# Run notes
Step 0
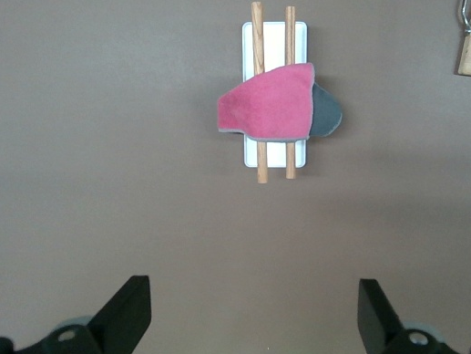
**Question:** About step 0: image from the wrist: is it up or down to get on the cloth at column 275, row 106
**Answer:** up

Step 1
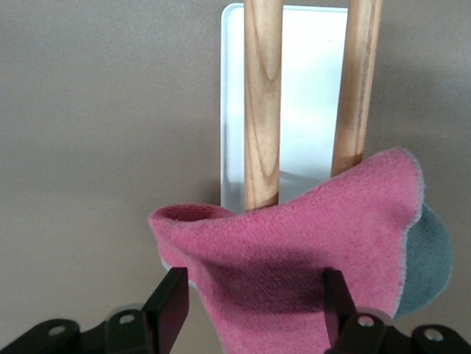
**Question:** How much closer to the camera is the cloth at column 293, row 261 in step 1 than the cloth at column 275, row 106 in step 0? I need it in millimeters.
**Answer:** 323 millimeters

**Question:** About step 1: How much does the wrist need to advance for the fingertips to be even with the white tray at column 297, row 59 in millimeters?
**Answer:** 105 millimeters

